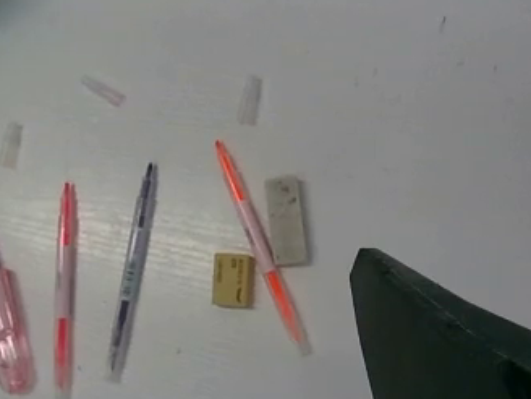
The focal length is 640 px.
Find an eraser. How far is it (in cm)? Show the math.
Location: (284, 200)
Endpoints: (281, 178), (291, 265)
Size in the image = sqrt((291 - 281)^2 + (265 - 178)^2) = 88 px
Real size: about 5.4 cm
Distance from the camera = focal length * real size / size in the image = 640 * 5.4 / 88 = 39.3 cm
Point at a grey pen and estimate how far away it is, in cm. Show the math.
Location: (148, 193)
Endpoints: (113, 380), (152, 165)
Size in the image = sqrt((152 - 113)^2 + (380 - 165)^2) = 219 px
Real size: about 14.3 cm
Distance from the camera = focal length * real size / size in the image = 640 * 14.3 / 219 = 41.8 cm
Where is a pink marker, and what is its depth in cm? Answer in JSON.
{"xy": [4, 321], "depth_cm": 43.0}
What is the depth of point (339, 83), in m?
0.410
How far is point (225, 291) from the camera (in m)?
0.391
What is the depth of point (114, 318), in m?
0.417
